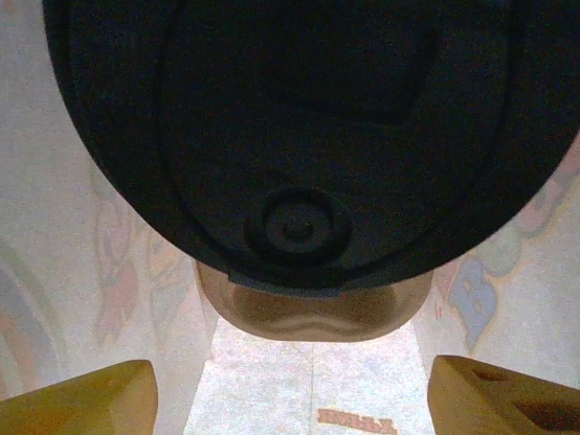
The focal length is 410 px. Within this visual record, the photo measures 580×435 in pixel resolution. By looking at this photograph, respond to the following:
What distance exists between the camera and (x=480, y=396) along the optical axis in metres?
0.070

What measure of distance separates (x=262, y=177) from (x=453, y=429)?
0.062 meters

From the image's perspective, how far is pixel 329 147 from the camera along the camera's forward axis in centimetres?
6.4

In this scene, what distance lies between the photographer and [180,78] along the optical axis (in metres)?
0.059

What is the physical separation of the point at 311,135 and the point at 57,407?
63 millimetres

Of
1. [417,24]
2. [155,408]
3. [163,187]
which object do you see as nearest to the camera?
[417,24]

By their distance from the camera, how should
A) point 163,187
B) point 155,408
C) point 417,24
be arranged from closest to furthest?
point 417,24 → point 163,187 → point 155,408

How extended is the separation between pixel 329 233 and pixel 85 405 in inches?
2.04

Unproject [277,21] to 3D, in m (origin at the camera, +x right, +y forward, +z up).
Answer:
(-0.002, 0.053, 0.025)

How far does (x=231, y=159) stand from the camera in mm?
67

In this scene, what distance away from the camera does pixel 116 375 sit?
0.080 m

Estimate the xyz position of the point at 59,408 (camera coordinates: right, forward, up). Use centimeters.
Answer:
(-4.0, 6.9, -3.3)

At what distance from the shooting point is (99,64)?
0.058 meters

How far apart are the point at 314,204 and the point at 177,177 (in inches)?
0.94

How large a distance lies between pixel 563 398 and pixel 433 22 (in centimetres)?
6.5

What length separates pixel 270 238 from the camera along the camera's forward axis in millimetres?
77

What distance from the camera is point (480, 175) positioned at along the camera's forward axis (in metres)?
0.065

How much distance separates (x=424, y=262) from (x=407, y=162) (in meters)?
0.024

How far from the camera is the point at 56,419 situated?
0.070 m

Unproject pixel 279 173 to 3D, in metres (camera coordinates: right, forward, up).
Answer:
(-0.002, 0.068, 0.007)

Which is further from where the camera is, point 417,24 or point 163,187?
point 163,187
